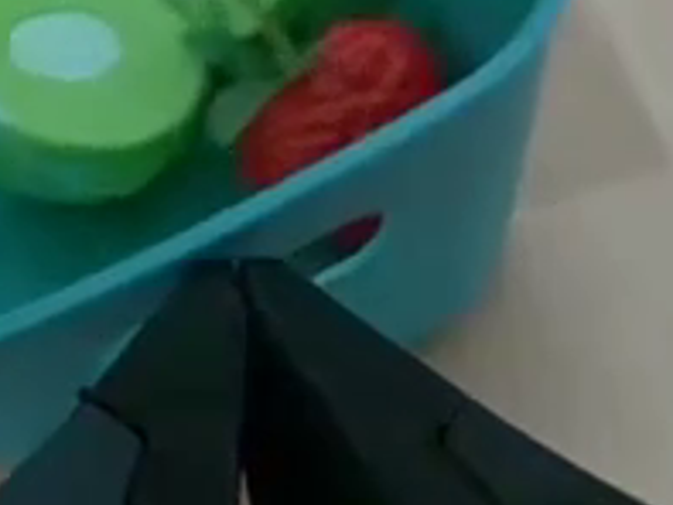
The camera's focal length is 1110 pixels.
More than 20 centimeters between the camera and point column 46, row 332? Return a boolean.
False

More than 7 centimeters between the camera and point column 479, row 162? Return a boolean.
True

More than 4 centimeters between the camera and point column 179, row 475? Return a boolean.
True

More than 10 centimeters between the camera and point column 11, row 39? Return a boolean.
True

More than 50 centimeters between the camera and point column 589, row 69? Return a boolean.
False

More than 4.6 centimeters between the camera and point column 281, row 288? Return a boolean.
True

